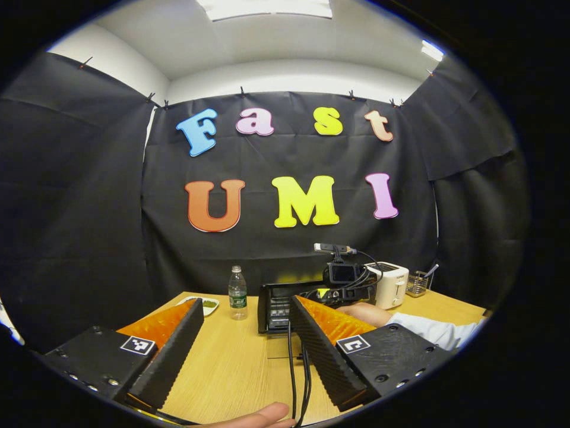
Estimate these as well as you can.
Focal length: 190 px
Q: Depth of the spot at pixel 216,286 from the viewer?
A: roughly 0.810 m
Q: I want to know how far the spot at pixel 303,133 is from the camera.
A: roughly 1.002 m
Q: What's the camera's distance to the spot at pixel 291,114?
A: roughly 1.005 m
Q: How far is the spot at pixel 303,133 away from the spot at pixel 284,138?
A: roughly 0.127 m
Q: Can you tell how far the spot at pixel 284,138 is from the camera?
A: roughly 0.980 m
